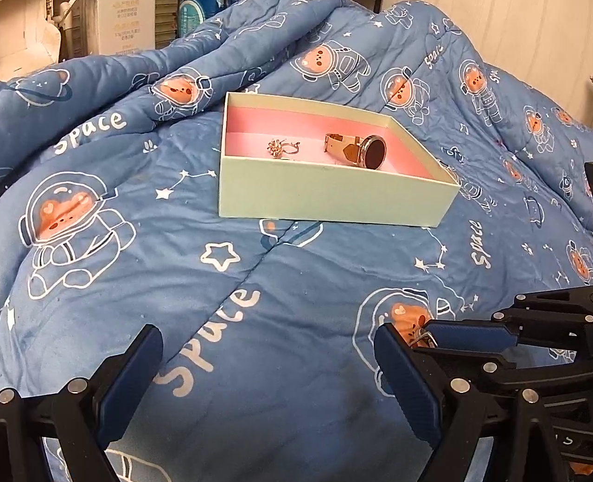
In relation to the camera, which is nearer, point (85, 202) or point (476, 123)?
point (85, 202)

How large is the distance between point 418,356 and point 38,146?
300 millimetres

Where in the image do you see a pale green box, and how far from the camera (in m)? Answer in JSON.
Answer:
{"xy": [328, 200], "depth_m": 0.203}

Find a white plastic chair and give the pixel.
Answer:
(13, 16)

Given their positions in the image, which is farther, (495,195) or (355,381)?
(495,195)

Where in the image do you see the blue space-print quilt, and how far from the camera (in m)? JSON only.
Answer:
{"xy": [175, 272], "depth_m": 0.148}

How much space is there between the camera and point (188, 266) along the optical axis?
15.3 centimetres

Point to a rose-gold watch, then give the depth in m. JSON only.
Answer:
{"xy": [363, 151], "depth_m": 0.270}

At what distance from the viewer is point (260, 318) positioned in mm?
143

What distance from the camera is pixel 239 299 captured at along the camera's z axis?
14.9cm

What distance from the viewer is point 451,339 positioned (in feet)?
0.468

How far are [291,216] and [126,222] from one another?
11.6 cm

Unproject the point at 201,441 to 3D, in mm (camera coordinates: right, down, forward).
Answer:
(-36, 81, 89)

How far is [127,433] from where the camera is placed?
0.082 m

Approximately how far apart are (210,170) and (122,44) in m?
0.419

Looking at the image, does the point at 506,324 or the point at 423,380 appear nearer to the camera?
the point at 423,380

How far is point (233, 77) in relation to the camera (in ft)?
1.007

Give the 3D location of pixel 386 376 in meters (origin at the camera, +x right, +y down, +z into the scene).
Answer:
(0.037, 0.053, 0.100)

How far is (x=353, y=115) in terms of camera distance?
1.008ft

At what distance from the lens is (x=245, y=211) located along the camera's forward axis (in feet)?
0.648

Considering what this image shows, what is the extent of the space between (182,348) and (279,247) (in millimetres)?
92
